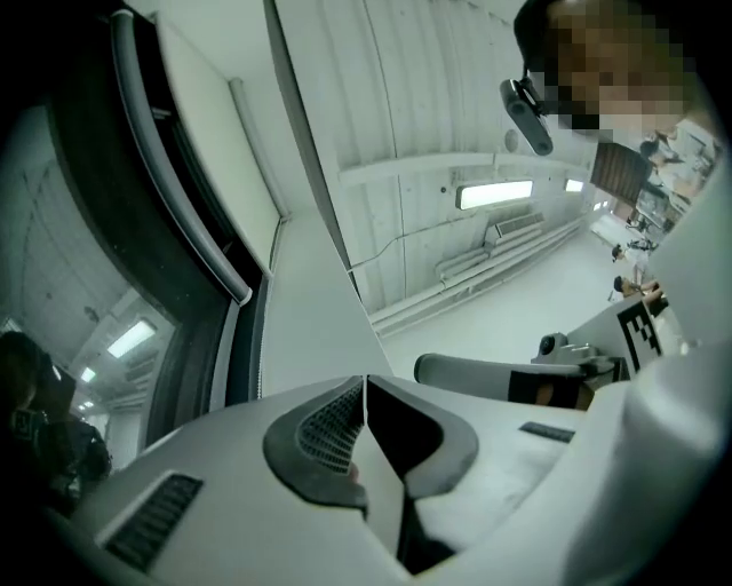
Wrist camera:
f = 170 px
### distance from camera to the surface at (x=220, y=322) in mm?
253

### Find the distance between the surface at (x=396, y=355) and the camera. (in mm)
2147

### depth of the surface at (x=308, y=213)
(in mm)
856

